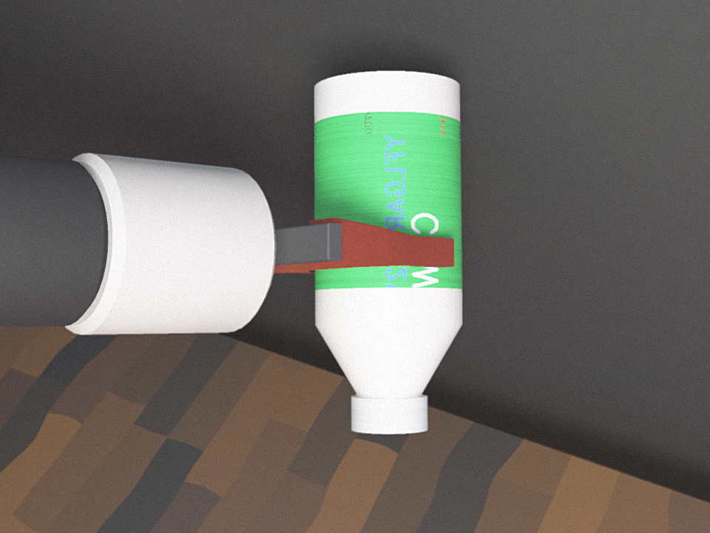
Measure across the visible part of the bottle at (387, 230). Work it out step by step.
Actual size: about 13.6 cm
Endpoints: (387, 71), (389, 433)
Size in pixels = sqrt((389 - 387)^2 + (433 - 71)^2) = 362 px
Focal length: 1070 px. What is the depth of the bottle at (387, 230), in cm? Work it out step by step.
Distance = focal length * actual size / size in pixels = 1070 * 13.6 / 362 = 40.2 cm
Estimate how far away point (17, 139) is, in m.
0.75
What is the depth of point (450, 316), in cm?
40.6
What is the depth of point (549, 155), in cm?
47.5
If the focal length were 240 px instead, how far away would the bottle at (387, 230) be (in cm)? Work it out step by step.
Distance = focal length * actual size / size in pixels = 240 * 13.6 / 362 = 9.0 cm
